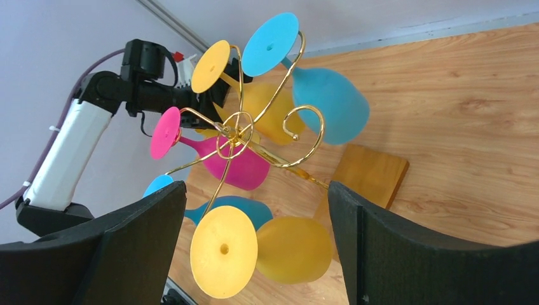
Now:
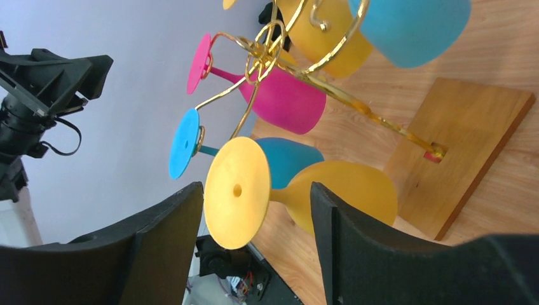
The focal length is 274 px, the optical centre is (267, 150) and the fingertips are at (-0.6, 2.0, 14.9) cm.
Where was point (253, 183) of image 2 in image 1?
[240, 243]
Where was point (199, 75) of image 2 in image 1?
[169, 144]
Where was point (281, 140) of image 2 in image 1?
[237, 197]
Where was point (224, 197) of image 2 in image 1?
[211, 254]
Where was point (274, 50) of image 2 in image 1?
[244, 134]
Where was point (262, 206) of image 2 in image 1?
[251, 262]
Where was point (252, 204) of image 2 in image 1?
[240, 260]
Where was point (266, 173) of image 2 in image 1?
[253, 235]
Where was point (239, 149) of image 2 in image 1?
[224, 215]
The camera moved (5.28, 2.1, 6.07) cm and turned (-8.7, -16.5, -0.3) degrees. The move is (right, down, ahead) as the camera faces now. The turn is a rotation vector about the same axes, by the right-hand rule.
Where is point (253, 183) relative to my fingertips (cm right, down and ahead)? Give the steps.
Match in image 1: (240, 243)
Lens distortion: small
With the camera's turn undone = (240, 243) rotated by (8.7, 16.5, 0.3) degrees = (319, 199)
Parallax in x = 319 − 253 = 66 px
Pixels from centre = 319 − 267 = 52 px
Depth = (focal length × move right − pixels from centre × move ahead) ÷ parallax = (274 × 5.28 − 52 × 6.07) ÷ 66 = (1446.72 − 315.64) ÷ 66 = 1131.08 ÷ 66 = 17.1 cm
Right of the camera = (x − centre x) × depth ÷ focal length = (253 − 267) × 17.1 ÷ 274 = -0.9 cm
Down from the camera = (y − centre y) × depth ÷ focal length = (183 − 150) × 17.1 ÷ 274 = 2.1 cm
Offset = (right, down, depth) − fingertips = (-0.9, 2.1, 17.1) − (-0.6, 2.0, 14.9) = (-0.3, 0.1, 2.2) cm
Between the fingers? maybe
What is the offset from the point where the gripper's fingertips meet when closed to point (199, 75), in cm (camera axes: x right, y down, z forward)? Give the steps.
Match in image 1: (169, 144)
Lens distortion: small
With the camera's turn undone = (169, 144) rotated by (8.7, 16.5, 0.3) degrees = (251, 103)
Parallax in x = 251 − 199 = 52 px
Pixels from centre = 251 − 267 = -16 px
Depth = (focal length × move right − pixels from centre × move ahead) ÷ parallax = (274 × 5.28 − (-16) × 6.07) ÷ 52 = (1446.72 − (-97.12)) ÷ 52 = 1543.84 ÷ 52 = 29.7 cm
Right of the camera = (x − centre x) × depth ÷ focal length = (199 − 267) × 29.7 ÷ 274 = -7.4 cm
Down from the camera = (y − centre y) × depth ÷ focal length = (75 − 150) × 29.7 ÷ 274 = -8.1 cm
Offset = (right, down, depth) − fingertips = (-7.4, -8.1, 29.7) − (-0.6, 2.0, 14.9) = (-6.8, -10.1, 14.8) cm
Between the fingers? no
